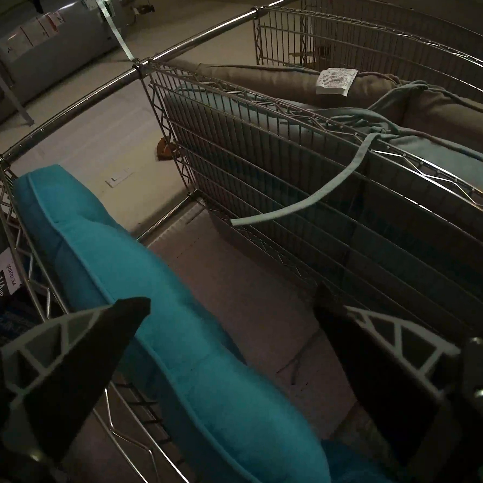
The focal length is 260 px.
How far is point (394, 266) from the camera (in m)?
0.408
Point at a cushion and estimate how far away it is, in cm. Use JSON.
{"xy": [256, 452], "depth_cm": 16.1}
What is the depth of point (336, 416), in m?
0.601
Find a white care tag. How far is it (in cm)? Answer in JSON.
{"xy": [333, 81], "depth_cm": 38.3}
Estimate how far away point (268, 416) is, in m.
0.185
